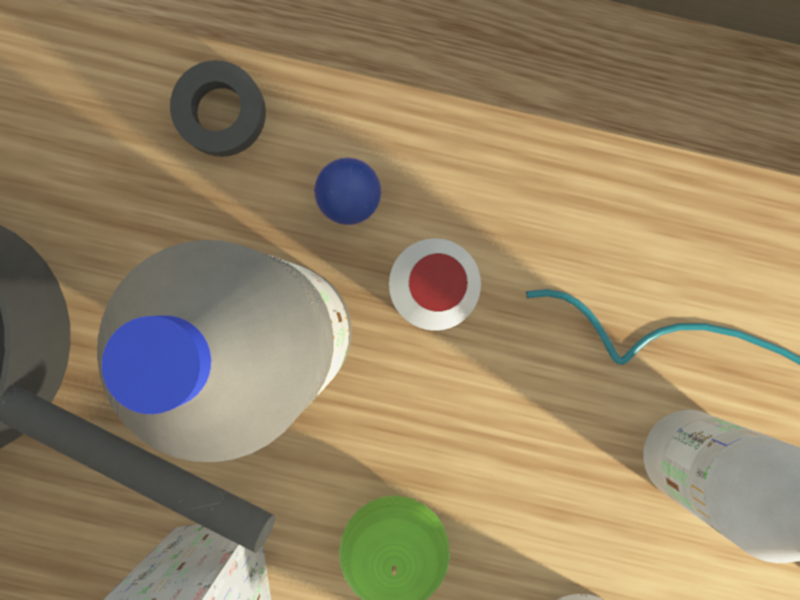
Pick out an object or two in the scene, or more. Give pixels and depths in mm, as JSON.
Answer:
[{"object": "ball", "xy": [347, 191], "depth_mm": 534}]

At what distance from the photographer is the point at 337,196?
0.535m

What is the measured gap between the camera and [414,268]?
0.440 m

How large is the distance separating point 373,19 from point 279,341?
0.989 metres

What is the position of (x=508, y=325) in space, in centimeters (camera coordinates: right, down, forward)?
(7.2, 1.7, 57.6)

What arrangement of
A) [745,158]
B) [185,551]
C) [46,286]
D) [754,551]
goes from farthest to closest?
[745,158], [46,286], [185,551], [754,551]

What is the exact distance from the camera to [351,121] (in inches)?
22.70

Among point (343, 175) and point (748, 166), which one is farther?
point (748, 166)

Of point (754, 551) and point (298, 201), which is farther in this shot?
point (298, 201)

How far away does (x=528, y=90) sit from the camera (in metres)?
1.221

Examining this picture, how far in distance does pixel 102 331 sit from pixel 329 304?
0.132 meters

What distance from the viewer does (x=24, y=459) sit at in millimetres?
576

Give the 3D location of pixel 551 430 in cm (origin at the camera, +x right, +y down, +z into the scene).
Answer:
(10.0, 8.6, 57.6)

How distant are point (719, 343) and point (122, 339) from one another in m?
0.430

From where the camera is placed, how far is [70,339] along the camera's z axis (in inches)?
22.68

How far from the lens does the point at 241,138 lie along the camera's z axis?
0.558m

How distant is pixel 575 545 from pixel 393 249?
9.06 inches

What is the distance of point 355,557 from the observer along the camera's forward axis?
0.520 meters
